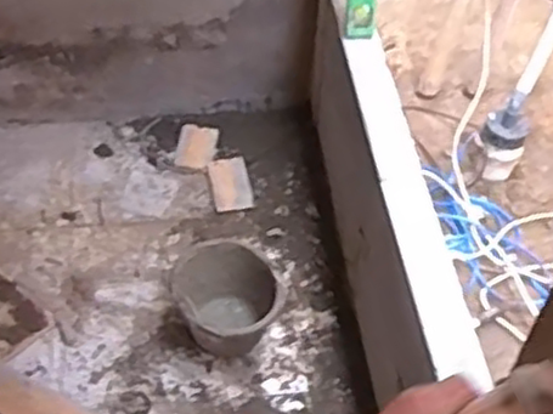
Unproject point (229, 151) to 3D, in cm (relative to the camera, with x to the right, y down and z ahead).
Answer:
(-11.7, -13.6, 205.1)

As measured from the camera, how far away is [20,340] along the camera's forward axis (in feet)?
5.43

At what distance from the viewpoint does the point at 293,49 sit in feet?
6.59

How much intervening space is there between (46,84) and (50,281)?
1.658ft

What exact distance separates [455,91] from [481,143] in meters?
0.32

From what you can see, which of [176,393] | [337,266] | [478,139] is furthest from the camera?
[478,139]

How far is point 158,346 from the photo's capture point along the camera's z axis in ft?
5.47

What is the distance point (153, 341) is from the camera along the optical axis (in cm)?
167.7

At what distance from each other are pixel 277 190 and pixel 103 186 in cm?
41.1

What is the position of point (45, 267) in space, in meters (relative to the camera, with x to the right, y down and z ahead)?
(-0.506, 0.133, 1.792)

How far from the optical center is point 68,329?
65.98 inches

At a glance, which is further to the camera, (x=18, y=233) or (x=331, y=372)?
(x=18, y=233)

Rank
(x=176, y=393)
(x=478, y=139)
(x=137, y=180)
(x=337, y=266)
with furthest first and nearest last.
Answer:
(x=478, y=139)
(x=137, y=180)
(x=337, y=266)
(x=176, y=393)

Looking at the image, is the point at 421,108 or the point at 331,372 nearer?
the point at 331,372

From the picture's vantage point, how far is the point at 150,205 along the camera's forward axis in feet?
6.32

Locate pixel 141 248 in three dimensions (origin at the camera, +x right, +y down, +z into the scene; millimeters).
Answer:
(-302, 93, 1840)

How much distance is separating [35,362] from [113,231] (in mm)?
374

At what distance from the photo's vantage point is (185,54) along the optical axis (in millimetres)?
2000

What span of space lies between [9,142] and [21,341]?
60.9 centimetres

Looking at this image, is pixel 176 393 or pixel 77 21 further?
pixel 77 21

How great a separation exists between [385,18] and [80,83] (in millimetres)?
1075

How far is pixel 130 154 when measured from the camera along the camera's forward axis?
2.03 metres

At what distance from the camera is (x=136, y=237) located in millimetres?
1860
